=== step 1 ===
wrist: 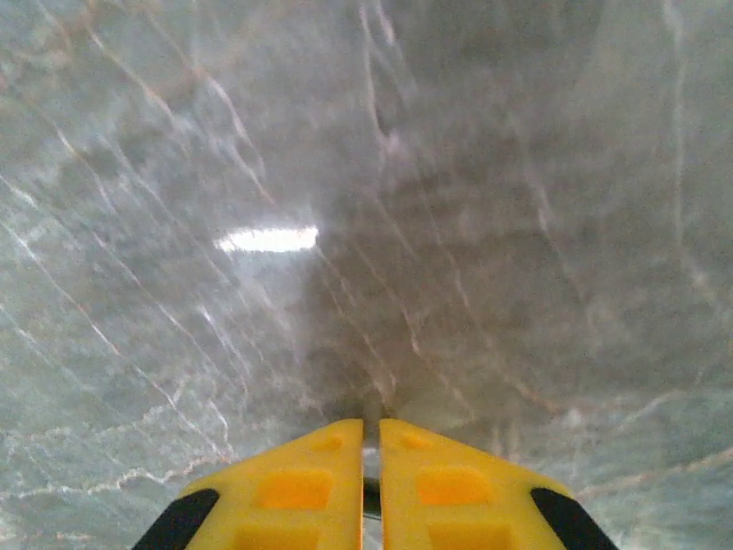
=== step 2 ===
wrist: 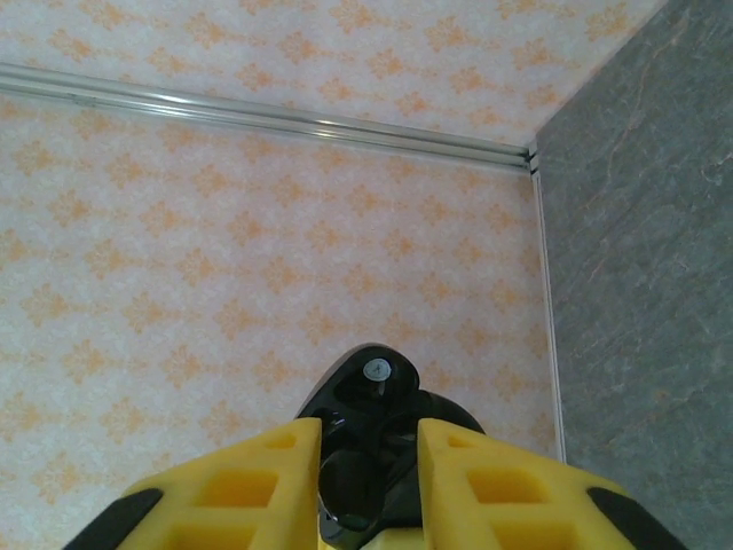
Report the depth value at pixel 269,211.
Somewhere near 27.8 inches.
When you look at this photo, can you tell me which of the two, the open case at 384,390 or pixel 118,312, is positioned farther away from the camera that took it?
I think pixel 118,312.
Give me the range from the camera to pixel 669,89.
The camera is 19.4 inches from pixel 669,89.
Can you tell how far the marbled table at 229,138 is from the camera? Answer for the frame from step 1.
The depth is 2.5 inches.
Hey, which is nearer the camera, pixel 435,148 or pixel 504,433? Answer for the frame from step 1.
Pixel 435,148.
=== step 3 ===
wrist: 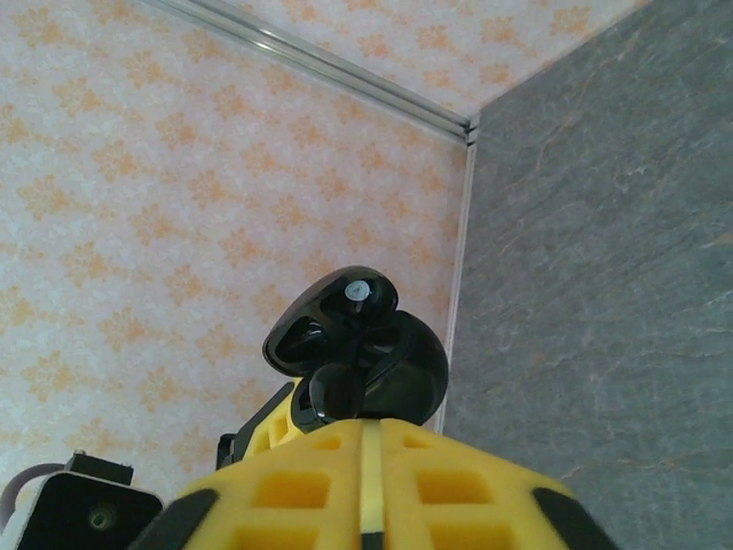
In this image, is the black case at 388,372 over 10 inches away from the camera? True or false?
False
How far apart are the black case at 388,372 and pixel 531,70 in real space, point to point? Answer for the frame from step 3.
Roughly 28.1 inches in a straight line.
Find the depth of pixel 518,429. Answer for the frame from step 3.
The depth is 21.9 inches.
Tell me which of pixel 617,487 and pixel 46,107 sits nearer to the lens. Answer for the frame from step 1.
Should be pixel 46,107.
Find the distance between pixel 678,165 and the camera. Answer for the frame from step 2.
Around 18.5 inches.
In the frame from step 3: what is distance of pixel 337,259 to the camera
Depth: 28.8 inches.
